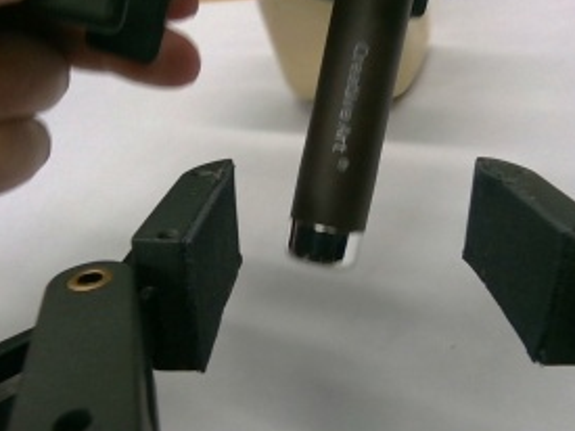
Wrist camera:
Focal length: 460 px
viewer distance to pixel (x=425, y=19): 0.27 m
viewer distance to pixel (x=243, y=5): 0.44 m
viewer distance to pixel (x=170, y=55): 0.15 m
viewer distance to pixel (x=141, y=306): 0.07 m
